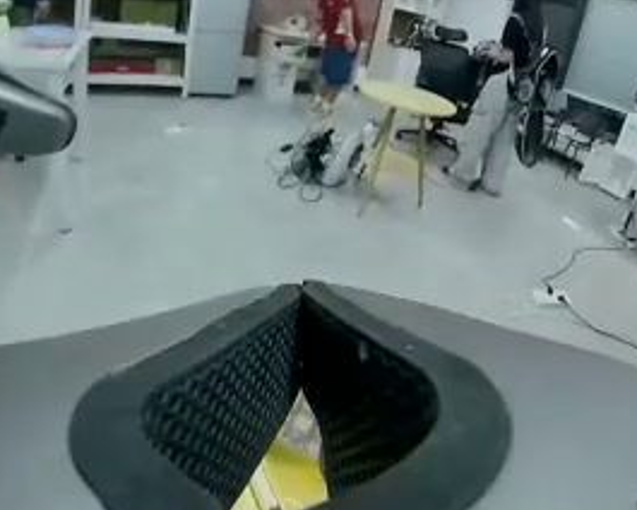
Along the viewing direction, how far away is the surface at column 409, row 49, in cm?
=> 402.0 cm
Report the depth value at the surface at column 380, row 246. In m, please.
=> 1.997 m
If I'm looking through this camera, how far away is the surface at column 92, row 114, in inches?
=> 96.9 in
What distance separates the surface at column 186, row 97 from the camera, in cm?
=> 314.9 cm
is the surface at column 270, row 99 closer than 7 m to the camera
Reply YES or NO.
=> YES
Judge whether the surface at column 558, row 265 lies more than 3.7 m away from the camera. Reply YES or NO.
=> NO
